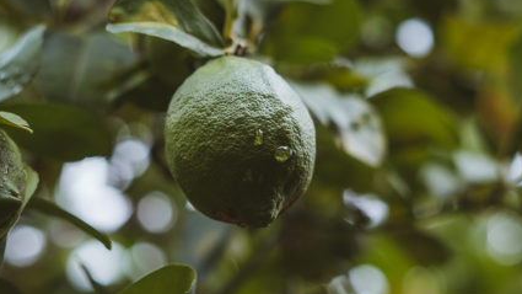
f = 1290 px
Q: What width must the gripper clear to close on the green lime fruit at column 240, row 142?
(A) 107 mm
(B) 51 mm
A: B
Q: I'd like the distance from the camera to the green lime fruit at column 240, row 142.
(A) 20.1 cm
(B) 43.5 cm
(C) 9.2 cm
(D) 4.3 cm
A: B
